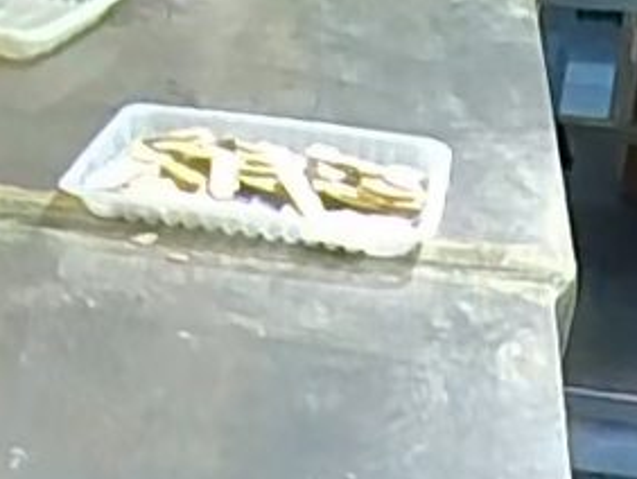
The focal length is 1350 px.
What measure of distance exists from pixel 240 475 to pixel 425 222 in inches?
11.16

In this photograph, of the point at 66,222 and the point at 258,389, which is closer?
the point at 258,389

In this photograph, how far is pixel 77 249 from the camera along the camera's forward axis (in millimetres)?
825

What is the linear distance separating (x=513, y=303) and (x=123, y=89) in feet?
1.49

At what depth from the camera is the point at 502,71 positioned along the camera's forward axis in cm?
117.2

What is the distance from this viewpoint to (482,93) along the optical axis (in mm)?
1119

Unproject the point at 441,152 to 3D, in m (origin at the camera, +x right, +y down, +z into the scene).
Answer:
(0.086, -0.061, 0.946)

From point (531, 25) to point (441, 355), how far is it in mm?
665

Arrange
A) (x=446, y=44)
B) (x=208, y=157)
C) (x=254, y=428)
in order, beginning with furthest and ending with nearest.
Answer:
(x=446, y=44), (x=208, y=157), (x=254, y=428)

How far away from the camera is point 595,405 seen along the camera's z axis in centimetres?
183.6

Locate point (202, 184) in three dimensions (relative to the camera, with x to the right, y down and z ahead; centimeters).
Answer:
(-7.6, -3.6, 87.4)

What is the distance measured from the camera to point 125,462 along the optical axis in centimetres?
62.8

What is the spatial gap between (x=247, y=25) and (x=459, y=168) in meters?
0.42

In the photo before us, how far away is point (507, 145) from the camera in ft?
3.33

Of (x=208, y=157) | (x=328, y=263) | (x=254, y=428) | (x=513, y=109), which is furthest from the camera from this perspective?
(x=513, y=109)

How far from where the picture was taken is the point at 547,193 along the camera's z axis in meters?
0.93

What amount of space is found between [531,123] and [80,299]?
0.43 m

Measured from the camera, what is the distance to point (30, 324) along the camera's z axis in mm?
736

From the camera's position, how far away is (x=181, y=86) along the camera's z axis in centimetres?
114.4

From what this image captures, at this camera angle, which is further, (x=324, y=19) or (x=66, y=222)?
(x=324, y=19)

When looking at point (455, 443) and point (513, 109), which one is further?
point (513, 109)

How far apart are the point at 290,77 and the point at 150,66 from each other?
0.12 meters

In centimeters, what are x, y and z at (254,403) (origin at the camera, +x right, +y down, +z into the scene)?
(-3.2, 8.2, 67.8)
